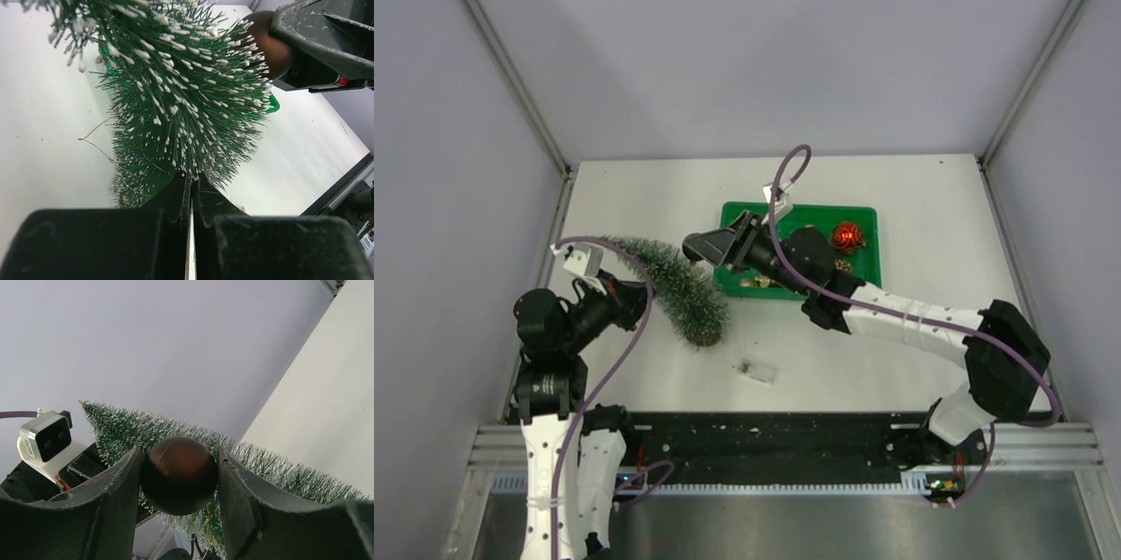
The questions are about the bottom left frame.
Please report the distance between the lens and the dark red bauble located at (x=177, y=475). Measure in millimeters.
120 mm.
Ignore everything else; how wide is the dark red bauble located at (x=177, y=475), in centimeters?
4.4 cm.
